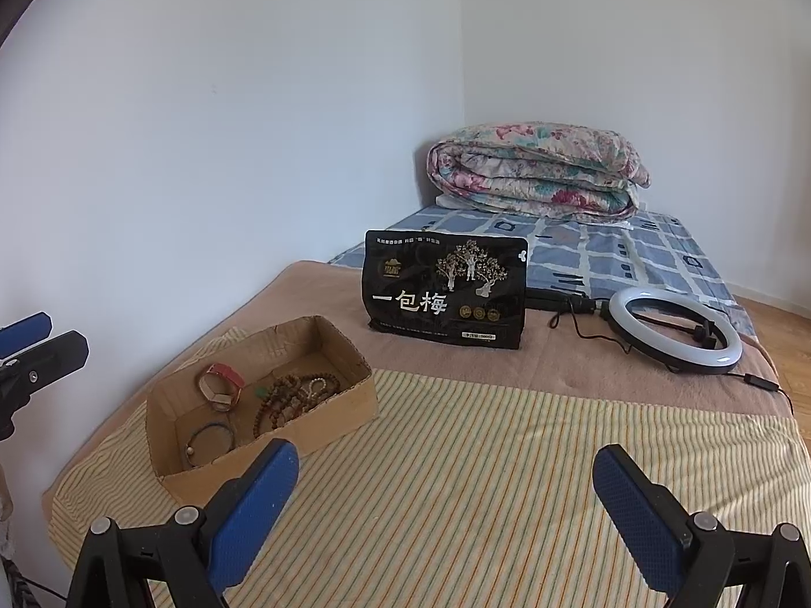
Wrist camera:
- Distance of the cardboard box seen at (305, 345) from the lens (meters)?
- The depth is 0.464 meters.
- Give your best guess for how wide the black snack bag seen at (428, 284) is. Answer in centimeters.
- Around 15.0 centimeters across.
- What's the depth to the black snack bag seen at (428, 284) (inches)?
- I'd estimate 19.5 inches.
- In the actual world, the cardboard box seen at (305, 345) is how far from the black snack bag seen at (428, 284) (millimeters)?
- That's roughly 189 millimeters.
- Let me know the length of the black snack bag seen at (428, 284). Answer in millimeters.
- I'd put the black snack bag seen at (428, 284) at 233 millimeters.
